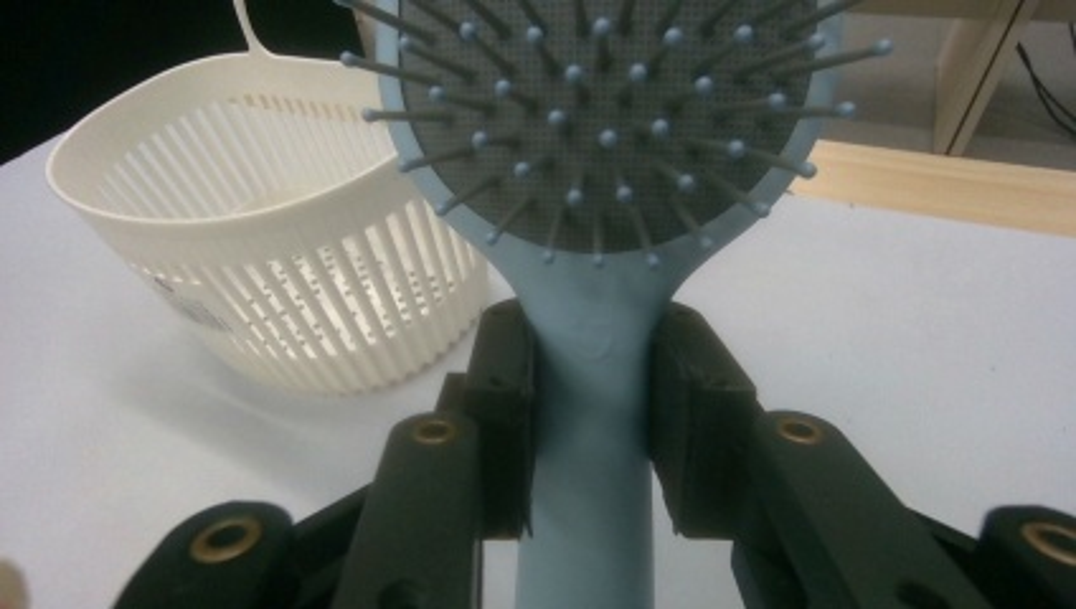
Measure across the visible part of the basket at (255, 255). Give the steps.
Actual size ~ 18.3 cm
Opposite edges: (158, 77), (438, 357)
Size in the image = sqrt((438 - 158)**2 + (357 - 77)**2) = 396 px
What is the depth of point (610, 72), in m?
0.07
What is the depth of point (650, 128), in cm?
7.7
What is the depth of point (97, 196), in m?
0.22
